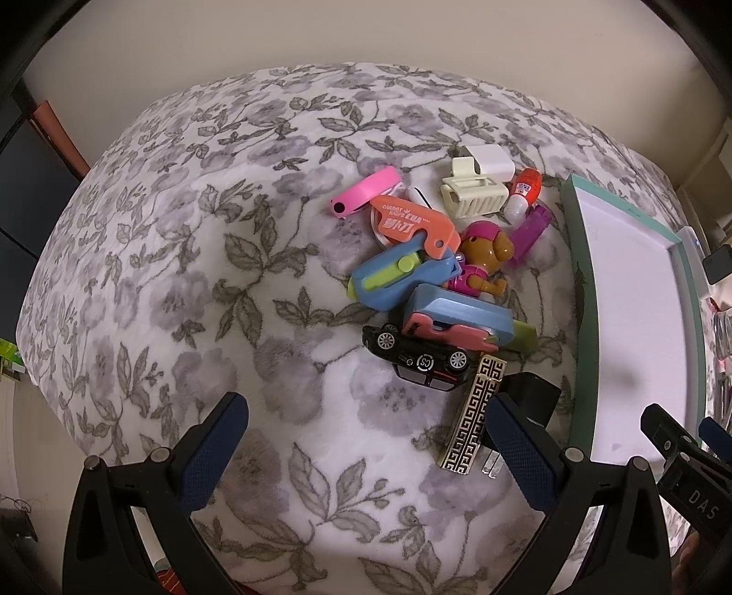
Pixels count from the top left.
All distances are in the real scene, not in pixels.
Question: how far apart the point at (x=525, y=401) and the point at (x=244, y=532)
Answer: approximately 21.4 cm

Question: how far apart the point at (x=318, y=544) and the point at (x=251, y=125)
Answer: approximately 46.0 cm

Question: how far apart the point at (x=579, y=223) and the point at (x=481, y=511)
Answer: approximately 25.2 cm

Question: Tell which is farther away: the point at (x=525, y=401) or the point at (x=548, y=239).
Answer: the point at (x=548, y=239)

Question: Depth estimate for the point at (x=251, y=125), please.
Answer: approximately 29.6 cm

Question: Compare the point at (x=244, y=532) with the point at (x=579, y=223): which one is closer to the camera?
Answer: the point at (x=244, y=532)

